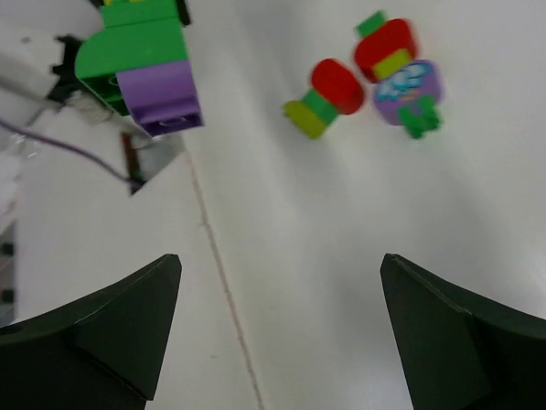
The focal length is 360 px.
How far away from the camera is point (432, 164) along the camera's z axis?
1.088 feet

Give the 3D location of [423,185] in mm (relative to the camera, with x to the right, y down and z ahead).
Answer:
(141, -18, 331)

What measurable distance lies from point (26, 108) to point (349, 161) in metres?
0.82

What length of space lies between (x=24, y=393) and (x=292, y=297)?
0.33 meters

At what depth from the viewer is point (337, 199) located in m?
0.38

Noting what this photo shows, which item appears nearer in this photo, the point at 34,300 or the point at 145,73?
the point at 145,73

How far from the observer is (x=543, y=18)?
0.31m

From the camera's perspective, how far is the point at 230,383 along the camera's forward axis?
396 millimetres

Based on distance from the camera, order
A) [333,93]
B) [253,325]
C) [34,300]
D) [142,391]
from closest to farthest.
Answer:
[142,391]
[333,93]
[253,325]
[34,300]

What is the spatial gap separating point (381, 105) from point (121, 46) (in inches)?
9.89

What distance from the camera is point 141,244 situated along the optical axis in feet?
1.78

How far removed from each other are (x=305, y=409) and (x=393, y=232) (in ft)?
0.63

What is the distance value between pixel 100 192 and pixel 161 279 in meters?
0.58

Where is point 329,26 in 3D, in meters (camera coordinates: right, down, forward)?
(0.070, -0.220, 0.443)

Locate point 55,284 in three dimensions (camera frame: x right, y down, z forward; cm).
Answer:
(-39.5, 14.4, 65.9)

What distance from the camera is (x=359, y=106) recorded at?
1.265ft

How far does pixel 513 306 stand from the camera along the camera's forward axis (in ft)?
0.88

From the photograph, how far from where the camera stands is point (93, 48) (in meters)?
0.16

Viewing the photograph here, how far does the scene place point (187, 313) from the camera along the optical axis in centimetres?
45.8

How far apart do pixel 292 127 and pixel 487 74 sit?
0.21m

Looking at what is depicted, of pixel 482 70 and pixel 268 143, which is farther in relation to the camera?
pixel 268 143

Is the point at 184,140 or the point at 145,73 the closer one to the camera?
the point at 145,73

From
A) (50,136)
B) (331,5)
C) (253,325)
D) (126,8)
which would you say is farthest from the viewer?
(50,136)
